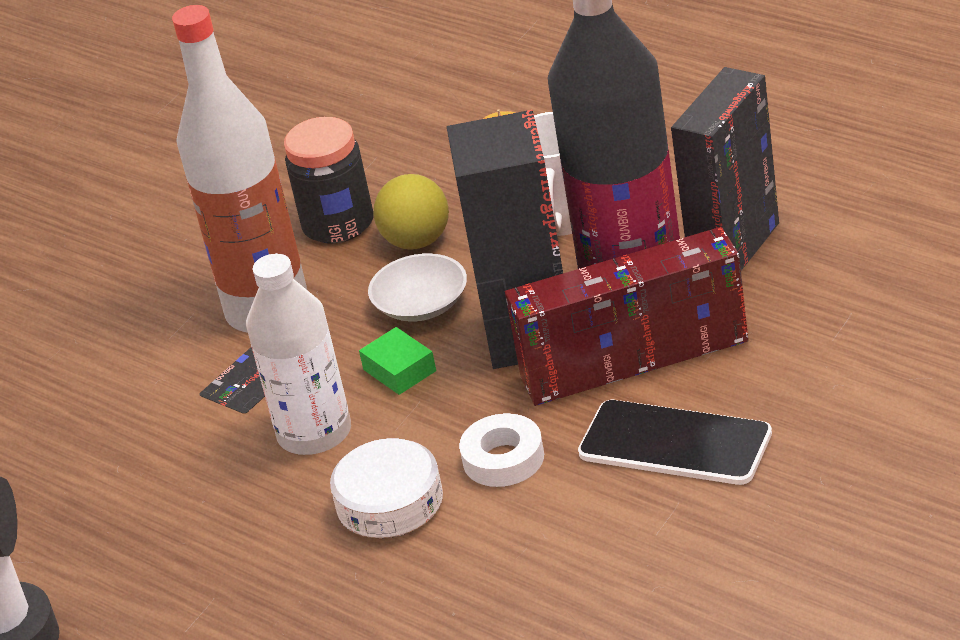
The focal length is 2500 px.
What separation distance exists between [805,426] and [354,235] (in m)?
0.489

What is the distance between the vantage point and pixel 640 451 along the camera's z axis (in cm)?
196.0

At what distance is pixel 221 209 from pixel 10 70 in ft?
1.907

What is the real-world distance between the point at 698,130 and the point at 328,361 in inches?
13.94

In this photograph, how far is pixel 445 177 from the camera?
2.305m

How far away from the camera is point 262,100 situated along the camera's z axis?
8.055ft

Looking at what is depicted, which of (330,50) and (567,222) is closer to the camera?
(567,222)

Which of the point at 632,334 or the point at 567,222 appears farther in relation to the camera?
the point at 567,222

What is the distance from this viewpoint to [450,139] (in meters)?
1.996

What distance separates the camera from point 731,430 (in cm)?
196.3

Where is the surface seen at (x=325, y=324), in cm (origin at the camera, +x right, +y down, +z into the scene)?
(-12.3, 0.4, 198.1)

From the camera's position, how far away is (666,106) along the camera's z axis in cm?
234.1

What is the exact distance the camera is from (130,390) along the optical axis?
2.131 metres

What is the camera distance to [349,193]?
7.278 feet

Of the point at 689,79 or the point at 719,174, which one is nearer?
the point at 719,174

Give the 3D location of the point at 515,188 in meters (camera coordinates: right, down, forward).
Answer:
(0.028, -0.104, 1.969)

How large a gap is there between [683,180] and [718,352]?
146mm
